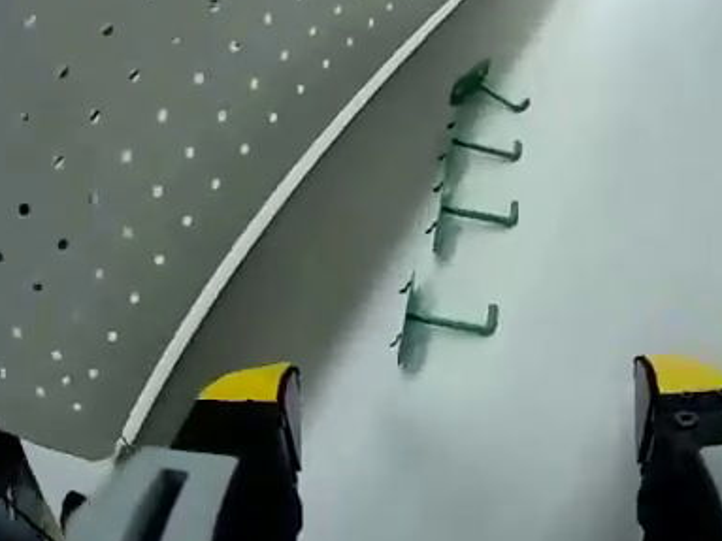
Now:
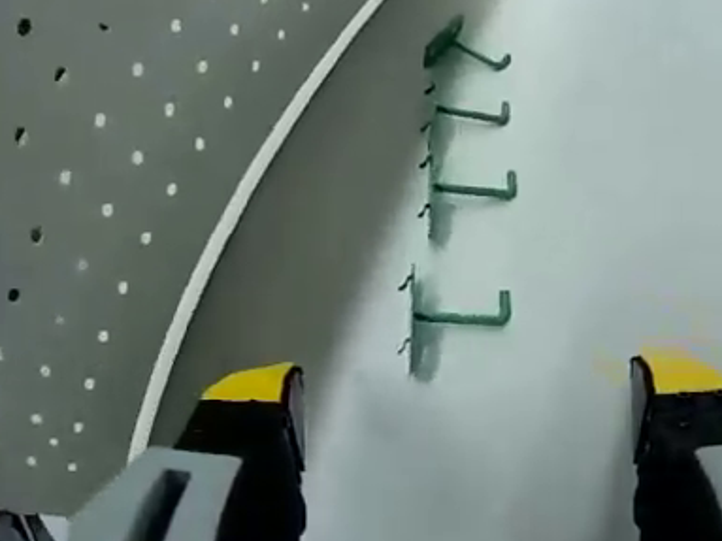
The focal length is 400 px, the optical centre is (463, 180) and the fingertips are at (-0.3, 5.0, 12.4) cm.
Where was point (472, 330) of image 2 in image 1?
[459, 336]
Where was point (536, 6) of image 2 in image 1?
[562, 52]
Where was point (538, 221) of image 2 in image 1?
[538, 245]
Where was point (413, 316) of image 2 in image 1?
[407, 316]
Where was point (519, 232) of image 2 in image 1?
[519, 254]
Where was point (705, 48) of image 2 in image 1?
[720, 96]
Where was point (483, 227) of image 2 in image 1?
[485, 247]
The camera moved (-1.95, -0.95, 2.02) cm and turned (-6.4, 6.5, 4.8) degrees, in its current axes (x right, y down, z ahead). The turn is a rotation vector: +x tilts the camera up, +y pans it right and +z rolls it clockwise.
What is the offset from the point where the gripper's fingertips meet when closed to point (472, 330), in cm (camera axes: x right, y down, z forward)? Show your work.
Same point in image 1: (459, 336)
Lens distortion: small
With the camera's turn undone = (459, 336) rotated by (6.4, -6.5, -4.8) degrees = (425, 289)
Disparity in x = 425 - 472 = -47 px
Pixels from centre = 425 - 463 = -38 px
Depth = (focal length · move right - pixels from centre · move ahead) / disparity = (400 · (-1.95) - (-38) · 2.02) / (-47) = (-780 - (-76.76)) / (-47) = -703.24 / (-47) = 15.0 cm
Right of the camera ≈ 0.3 cm
Down from the camera ≈ 5.9 cm
Offset = (right, down, depth) - fingertips = (0.3, 5.9, 15.0) - (-0.3, 5.0, 12.4) = (0.6, 0.9, 2.6) cm
Between the fingers? no
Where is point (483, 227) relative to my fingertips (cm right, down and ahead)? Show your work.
Same point in image 1: (485, 247)
Lens distortion: small
With the camera's turn undone = (485, 247) rotated by (6.4, -6.5, -4.8) degrees = (443, 202)
Disparity in x = 443 - 483 = -40 px
Pixels from centre = 443 - 463 = -20 px
Depth = (focal length · move right - pixels from centre · move ahead) / disparity = (400 · (-1.95) - (-20) · 2.02) / (-40) = (-780 - (-40.4)) / (-40) = -739.6 / (-40) = 18.5 cm
Right of the camera = (x - centre x) · depth / focal length = (483 - 463) · 18.5 / 400 = 0.9 cm
Down from the camera = (y - centre y) · depth / focal length = (227 - 180) · 18.5 / 400 = 2.2 cm
Offset = (right, down, depth) - fingertips = (0.9, 2.2, 18.5) - (-0.3, 5.0, 12.4) = (1.2, -2.8, 6.1) cm
Between the fingers? no
